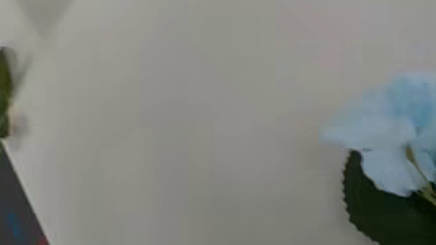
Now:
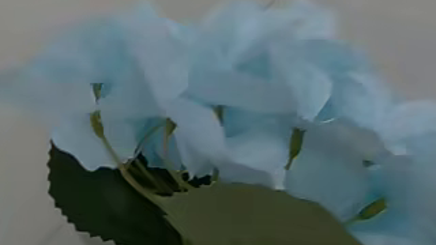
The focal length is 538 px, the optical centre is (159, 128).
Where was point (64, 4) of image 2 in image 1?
[333, 76]
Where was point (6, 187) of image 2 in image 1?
[301, 225]
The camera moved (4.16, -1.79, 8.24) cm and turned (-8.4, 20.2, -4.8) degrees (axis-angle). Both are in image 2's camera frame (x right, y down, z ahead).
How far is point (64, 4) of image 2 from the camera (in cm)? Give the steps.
Same point in image 1: (333, 76)
Lens distortion: small
Without the rotation = (333, 76) rotated by (8.4, -20.2, 4.8) degrees = (146, 5)
Disparity in x = 146 - 64 = 82 px
Pixels from centre = 146 - 159 = -13 px
Depth = (focal length * move right - pixels from centre * move ahead) / disparity = (538 * 4.16 - (-13) * 8.24) / 82 = (2238.08 - (-107.12)) / 82 = 2345.2 / 82 = 28.6 cm
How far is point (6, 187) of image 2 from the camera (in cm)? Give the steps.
Same point in image 1: (301, 225)
Lens distortion: small
Without the rotation = (301, 225) rotated by (8.4, -20.2, 4.8) degrees = (102, 146)
Disparity in x = 102 - 6 = 96 px
Pixels from centre = 102 - 159 = -57 px
Depth = (focal length * move right - pixels from centre * move ahead) / disparity = (538 * 4.16 - (-57) * 8.24) / 96 = (2238.08 - (-469.68)) / 96 = 2707.76 / 96 = 28.2 cm
